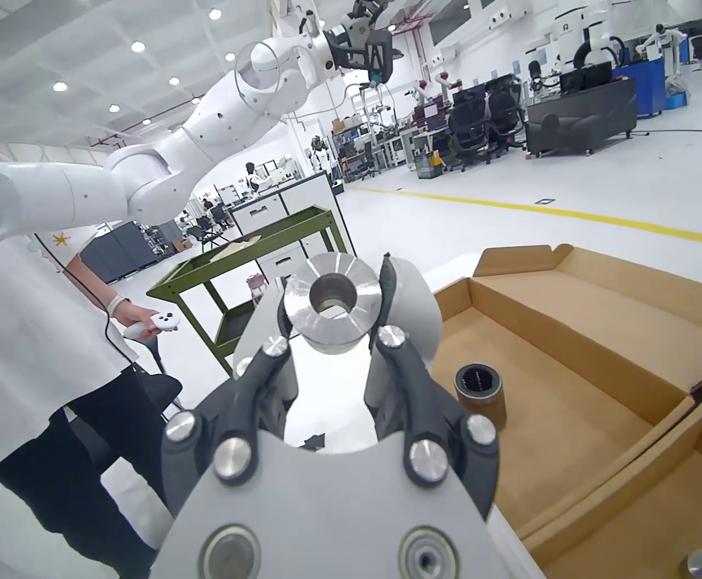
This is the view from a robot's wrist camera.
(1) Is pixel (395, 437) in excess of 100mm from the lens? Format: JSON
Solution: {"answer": false}
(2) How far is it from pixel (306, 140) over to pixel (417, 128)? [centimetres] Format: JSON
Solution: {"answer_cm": 270.1}
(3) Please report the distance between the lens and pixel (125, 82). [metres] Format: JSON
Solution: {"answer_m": 4.416}
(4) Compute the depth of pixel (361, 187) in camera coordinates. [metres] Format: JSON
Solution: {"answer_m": 5.851}
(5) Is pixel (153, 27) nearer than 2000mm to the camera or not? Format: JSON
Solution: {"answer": false}
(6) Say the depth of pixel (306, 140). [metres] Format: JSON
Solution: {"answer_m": 5.865}
